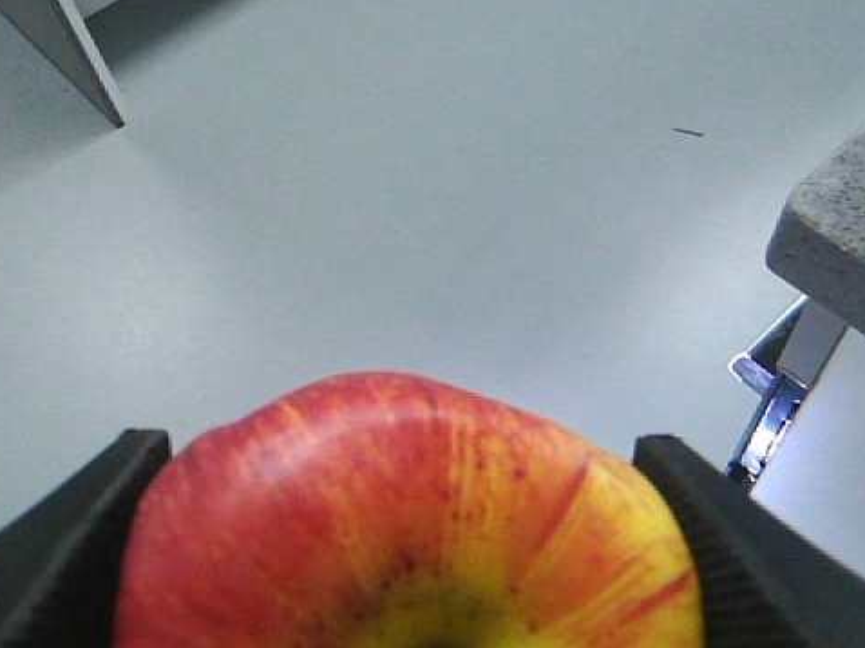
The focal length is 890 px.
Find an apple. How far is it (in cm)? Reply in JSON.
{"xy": [391, 554], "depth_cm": 8.8}
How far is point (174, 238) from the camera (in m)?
1.41
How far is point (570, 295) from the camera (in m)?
1.25
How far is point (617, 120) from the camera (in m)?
1.43
